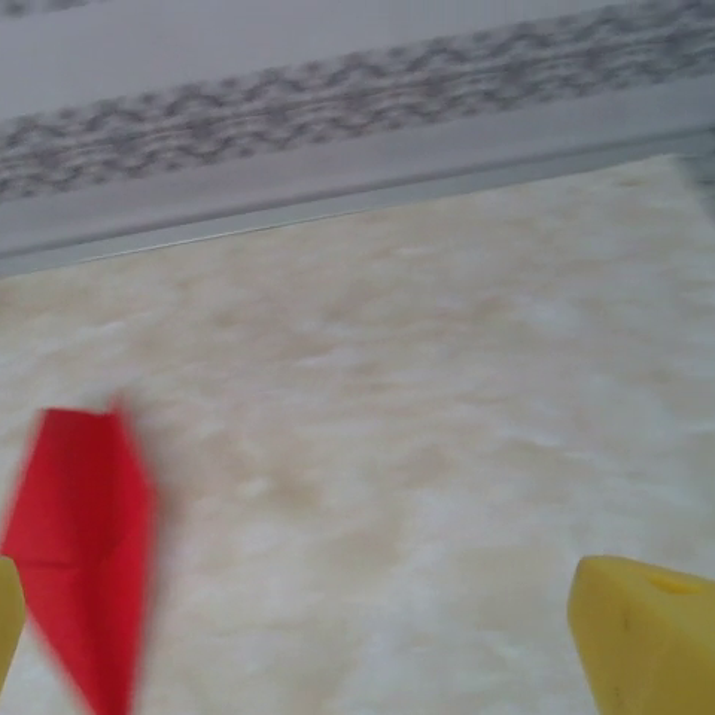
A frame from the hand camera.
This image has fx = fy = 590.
- Given the gripper's current pointing direction, how far ahead of the fingertips is the red paper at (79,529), in millimetres? Number only.
= 191
- Left of the end effector or right of it, where's the red paper?
= left
